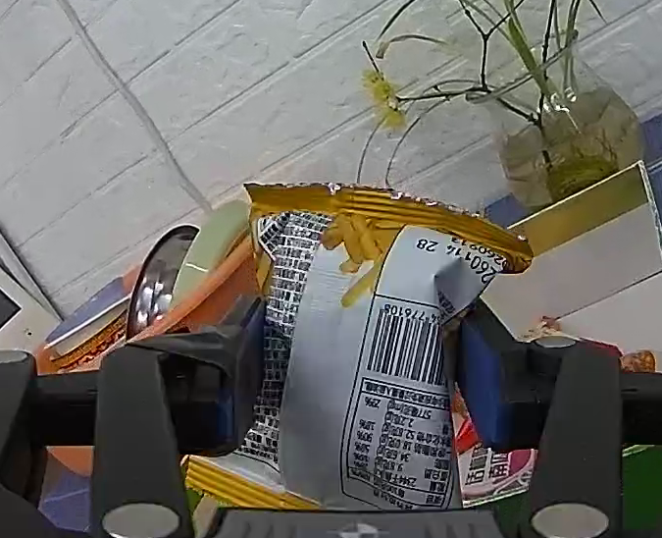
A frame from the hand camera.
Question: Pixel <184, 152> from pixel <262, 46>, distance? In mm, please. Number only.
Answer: 144

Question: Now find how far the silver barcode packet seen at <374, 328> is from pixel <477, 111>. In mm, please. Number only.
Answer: 517

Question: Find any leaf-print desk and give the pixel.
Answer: Leaf-print desk not found.

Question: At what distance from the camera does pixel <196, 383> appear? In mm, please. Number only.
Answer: 101

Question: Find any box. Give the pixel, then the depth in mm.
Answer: <604, 269>, 385 mm

